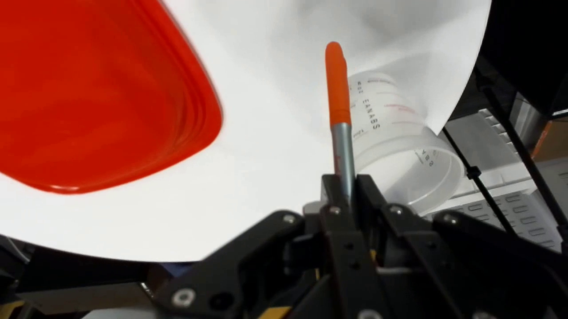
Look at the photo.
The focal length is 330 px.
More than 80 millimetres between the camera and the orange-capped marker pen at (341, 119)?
Yes
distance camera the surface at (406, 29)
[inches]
11
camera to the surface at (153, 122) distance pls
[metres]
0.30
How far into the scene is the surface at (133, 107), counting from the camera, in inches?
11
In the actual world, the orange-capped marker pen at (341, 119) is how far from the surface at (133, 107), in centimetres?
20
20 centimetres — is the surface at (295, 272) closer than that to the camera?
Yes
